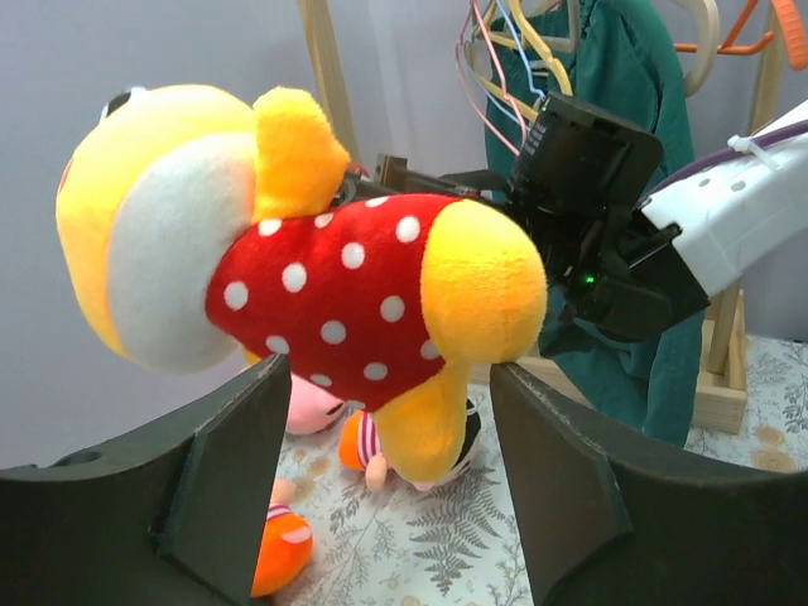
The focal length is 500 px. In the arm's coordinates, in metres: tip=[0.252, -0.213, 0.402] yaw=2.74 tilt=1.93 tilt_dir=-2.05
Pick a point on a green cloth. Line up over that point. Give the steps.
Green cloth: at (624, 70)
Going straight down, the gripper lands at: (408, 449)
Gap right in the image ≈ 0.200 m
Gap up in the image ≈ 0.330 m
Image right, in the arm's axes = (cos(yaw), sin(yaw)) = (cos(2.74), sin(2.74)) = (-0.920, 0.391)
Image up, in the arm's axes = (-sin(yaw), cos(yaw)) = (-0.391, -0.920)
Move = gap right × image right + gap up × image up = 0.200 × (-0.920, 0.391) + 0.330 × (-0.391, -0.920) = (-0.313, -0.225) m
New position = tip + move = (0.252, -0.213) + (-0.313, -0.225) = (-0.061, -0.438) m
Distance to move = √((-0.313)² + (-0.225)²) = 0.385 m
Lined up before moving (within 0.02 m)? 0.385 ≥ 0.02, so no
